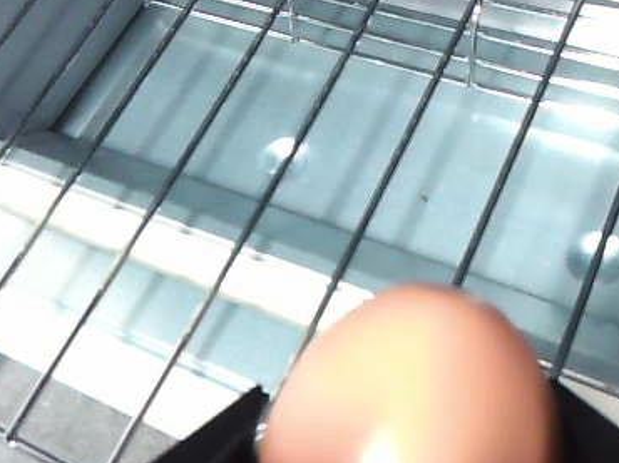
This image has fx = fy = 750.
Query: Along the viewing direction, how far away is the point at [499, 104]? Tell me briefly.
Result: 22.4 cm.
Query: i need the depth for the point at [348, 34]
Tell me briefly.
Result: Around 25.1 cm.
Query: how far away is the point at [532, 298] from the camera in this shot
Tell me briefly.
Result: About 19.1 cm from the camera.
